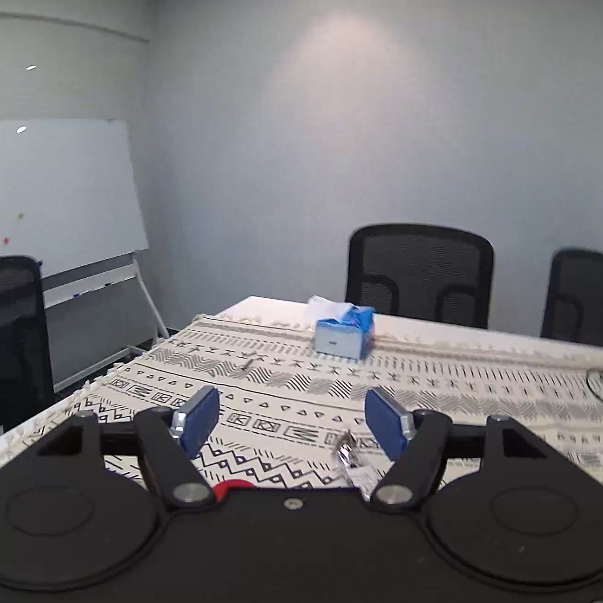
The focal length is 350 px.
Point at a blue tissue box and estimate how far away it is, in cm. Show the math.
Location: (348, 336)
Opposite edges: (341, 356), (345, 314)
Size in pixels = √((345 − 341)² + (356 − 314)²) = 42 px
Physical size ≈ 8.6 cm
Distance = focal length × physical size ÷ size in pixels = 350 × 8.6 ÷ 42 = 71.7 cm
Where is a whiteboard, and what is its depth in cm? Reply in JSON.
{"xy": [49, 191], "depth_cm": 139.7}
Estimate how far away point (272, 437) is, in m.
0.465
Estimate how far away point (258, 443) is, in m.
0.455
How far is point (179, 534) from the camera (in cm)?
4.6
